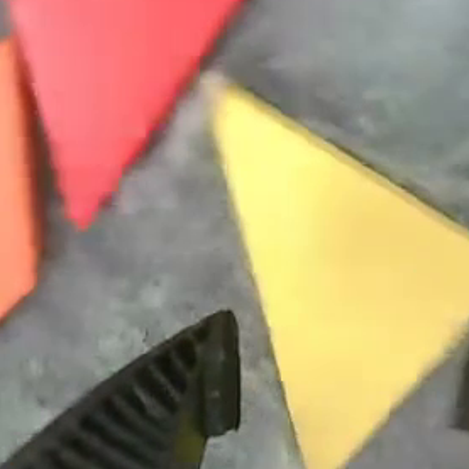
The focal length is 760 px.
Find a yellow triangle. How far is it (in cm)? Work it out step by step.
Position in the image: (369, 278)
Edge pixels: (258, 285), (464, 230)
Span in the image = √((464 - 258)² + (285 - 230)²) = 213 px
Actual span ≈ 4.3 cm
Depth = focal length × actual span / span in the image = 760 × 4.3 / 213 = 15.3 cm
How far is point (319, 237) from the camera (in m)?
0.151
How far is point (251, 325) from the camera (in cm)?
16.6
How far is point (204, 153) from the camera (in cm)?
15.1
